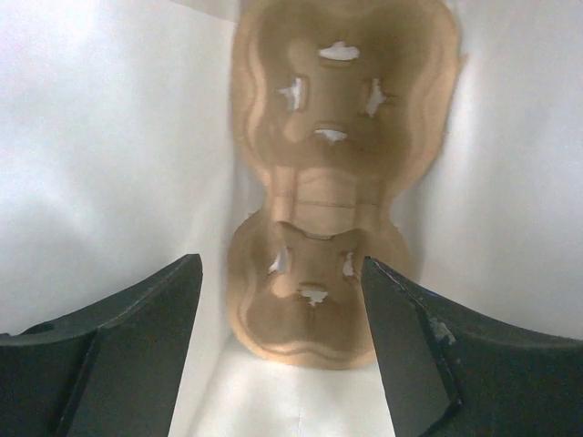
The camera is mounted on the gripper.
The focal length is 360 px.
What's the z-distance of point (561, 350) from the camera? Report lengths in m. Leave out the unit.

0.043

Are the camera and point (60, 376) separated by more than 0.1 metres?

No.

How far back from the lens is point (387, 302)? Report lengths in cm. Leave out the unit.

11.5

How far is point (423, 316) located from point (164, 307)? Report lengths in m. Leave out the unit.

0.073

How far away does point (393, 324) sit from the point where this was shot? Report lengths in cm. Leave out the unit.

10.9

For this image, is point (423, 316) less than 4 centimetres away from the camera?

No.

